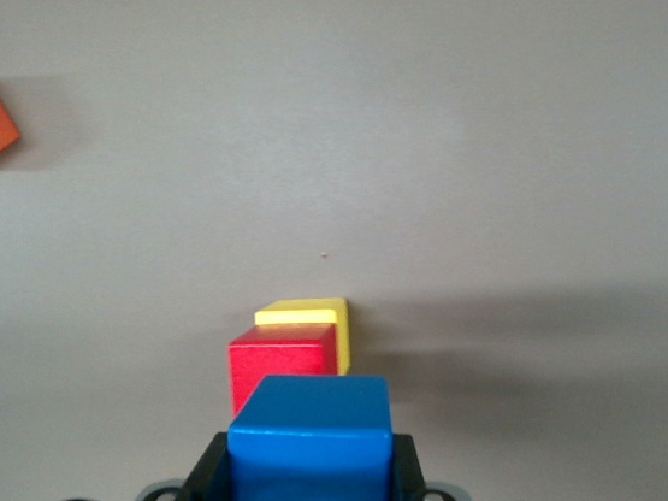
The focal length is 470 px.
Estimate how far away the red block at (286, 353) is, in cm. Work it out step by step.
True size: about 6.0 cm
Edge pixels: (231, 376), (335, 334)
Size in the image = sqrt((335 - 231)^2 + (376 - 334)^2) = 112 px
Depth = focal length * true size / size in the image = 470 * 6.0 / 112 = 25.2 cm
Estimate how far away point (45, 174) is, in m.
0.336
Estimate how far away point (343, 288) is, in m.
0.320
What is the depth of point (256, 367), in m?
0.231
